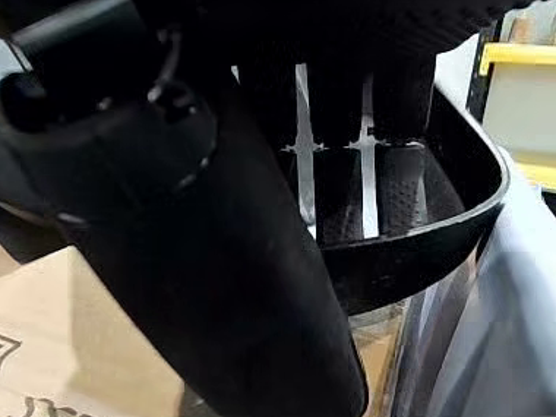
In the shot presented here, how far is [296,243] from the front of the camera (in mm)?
83

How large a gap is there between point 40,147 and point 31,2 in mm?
18

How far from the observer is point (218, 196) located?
0.07 m

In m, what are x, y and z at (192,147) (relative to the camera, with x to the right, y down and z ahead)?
(-0.013, -0.009, 0.066)

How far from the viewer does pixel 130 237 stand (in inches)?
2.68

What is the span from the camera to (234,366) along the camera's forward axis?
82 mm

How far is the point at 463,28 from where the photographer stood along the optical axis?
2.95 inches

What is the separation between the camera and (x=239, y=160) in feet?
0.24

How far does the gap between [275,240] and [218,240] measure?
12 mm

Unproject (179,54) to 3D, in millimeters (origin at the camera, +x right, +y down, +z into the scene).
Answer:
(-14, -22, 63)

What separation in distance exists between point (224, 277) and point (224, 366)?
1.9cm

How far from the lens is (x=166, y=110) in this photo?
6.3 centimetres

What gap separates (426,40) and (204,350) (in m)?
0.07

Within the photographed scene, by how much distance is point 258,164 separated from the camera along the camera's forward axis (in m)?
0.07

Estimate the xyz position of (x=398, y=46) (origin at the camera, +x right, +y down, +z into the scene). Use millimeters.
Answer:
(21, -29, 77)

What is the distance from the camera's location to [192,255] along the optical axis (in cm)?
7.1
